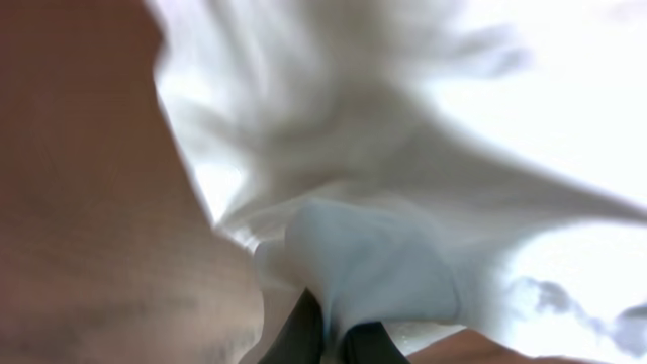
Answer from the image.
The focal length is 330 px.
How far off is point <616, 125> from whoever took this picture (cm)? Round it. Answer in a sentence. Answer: Point <616, 125> appears at a camera distance of 24 centimeters.
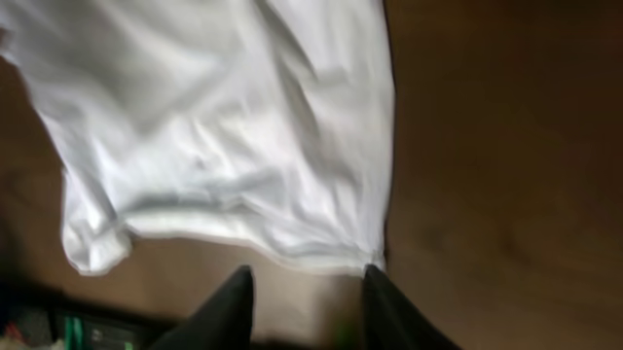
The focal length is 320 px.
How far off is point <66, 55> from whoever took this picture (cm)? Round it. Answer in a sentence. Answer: Point <66, 55> appears at a camera distance of 35 centimeters.
